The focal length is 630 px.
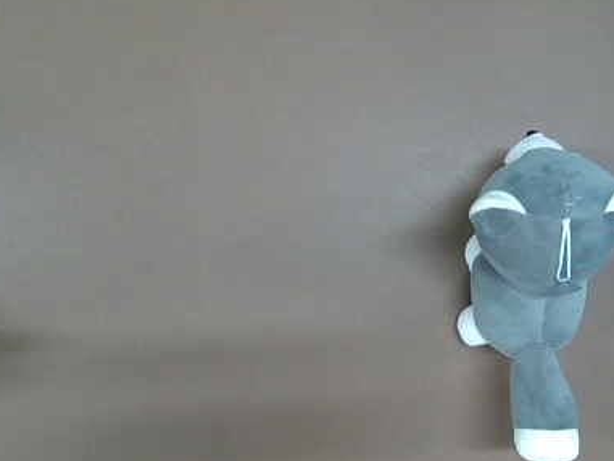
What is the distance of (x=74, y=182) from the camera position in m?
0.64

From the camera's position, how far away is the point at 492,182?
47.8cm

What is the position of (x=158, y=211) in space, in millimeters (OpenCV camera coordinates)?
(-142, -17, 627)

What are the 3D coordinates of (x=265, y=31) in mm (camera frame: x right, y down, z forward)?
(-38, -190, 621)

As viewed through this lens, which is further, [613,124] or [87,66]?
[87,66]

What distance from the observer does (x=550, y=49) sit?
59.5 centimetres

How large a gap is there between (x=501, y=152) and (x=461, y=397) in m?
0.24

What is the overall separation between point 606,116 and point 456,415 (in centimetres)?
32.8

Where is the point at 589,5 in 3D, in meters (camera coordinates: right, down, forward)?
(0.273, -0.218, 0.593)

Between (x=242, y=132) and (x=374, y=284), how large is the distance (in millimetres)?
195

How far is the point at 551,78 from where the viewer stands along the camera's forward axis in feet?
1.95

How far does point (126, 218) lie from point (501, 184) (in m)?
0.36

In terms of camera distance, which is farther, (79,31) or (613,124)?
(79,31)

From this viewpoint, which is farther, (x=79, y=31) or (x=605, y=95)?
(x=79, y=31)

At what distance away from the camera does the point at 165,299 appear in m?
0.62

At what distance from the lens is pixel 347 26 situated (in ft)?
2.01

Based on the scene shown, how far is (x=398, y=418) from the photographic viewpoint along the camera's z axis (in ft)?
1.98

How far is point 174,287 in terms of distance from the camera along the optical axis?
0.62 m

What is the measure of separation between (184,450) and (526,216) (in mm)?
404

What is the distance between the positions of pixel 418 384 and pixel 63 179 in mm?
400

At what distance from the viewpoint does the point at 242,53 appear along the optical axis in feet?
2.04
